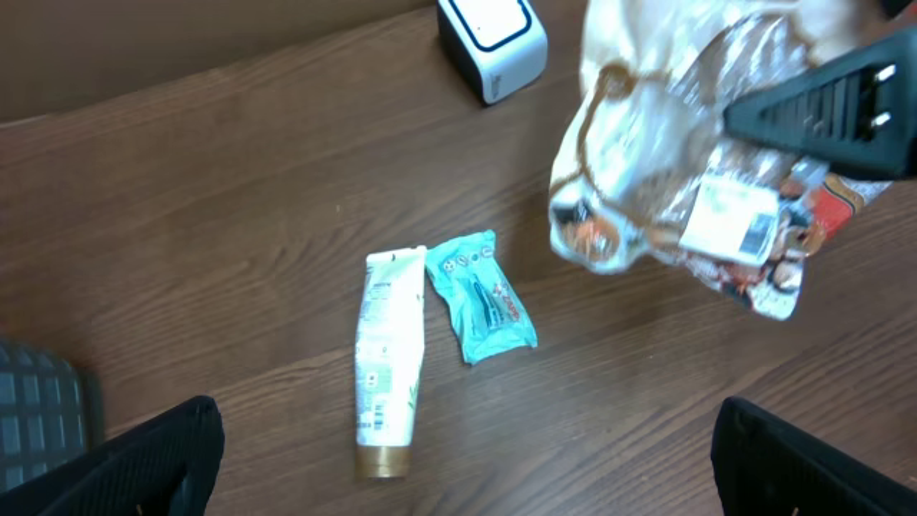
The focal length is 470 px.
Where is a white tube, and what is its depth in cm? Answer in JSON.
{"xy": [390, 327], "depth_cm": 44.8}
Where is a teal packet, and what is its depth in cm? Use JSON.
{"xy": [492, 323], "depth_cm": 45.4}
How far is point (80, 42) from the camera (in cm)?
50.9
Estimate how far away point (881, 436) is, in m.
0.446
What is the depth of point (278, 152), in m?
0.539
